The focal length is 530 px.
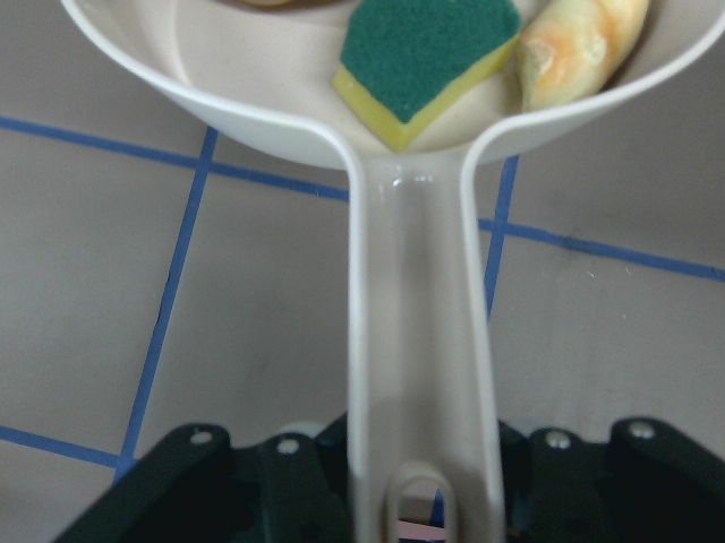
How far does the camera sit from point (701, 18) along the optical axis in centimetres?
16.1

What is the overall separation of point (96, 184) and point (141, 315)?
0.109 m

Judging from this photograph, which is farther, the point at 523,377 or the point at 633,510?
the point at 523,377

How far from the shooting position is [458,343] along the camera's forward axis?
5.08 inches

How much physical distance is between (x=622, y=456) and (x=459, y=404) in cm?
3.6

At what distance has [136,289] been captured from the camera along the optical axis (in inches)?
15.89

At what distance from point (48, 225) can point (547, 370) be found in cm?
39.8

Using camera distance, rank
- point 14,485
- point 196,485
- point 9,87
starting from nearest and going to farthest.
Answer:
point 196,485 < point 14,485 < point 9,87

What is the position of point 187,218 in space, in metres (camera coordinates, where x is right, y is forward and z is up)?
(-0.142, 0.410, 0.040)

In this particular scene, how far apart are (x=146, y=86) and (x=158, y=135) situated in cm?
4.2

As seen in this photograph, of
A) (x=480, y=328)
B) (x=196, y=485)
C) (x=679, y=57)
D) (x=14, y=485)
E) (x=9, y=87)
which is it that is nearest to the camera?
(x=196, y=485)

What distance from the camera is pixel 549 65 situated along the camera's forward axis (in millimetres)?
180

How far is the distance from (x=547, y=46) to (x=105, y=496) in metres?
0.181

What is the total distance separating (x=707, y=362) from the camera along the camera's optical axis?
397 mm

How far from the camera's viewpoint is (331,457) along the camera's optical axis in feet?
0.365

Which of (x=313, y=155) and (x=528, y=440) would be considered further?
(x=313, y=155)

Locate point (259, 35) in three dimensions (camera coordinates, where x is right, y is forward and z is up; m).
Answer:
(-0.042, 0.201, 0.089)

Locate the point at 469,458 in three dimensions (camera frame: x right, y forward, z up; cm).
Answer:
(2.2, 11.7, -4.2)

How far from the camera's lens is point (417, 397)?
0.134 metres

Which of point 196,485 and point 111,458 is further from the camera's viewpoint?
point 111,458

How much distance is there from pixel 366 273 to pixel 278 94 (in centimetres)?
10.4

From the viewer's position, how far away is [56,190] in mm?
413

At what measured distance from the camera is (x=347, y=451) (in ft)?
0.378
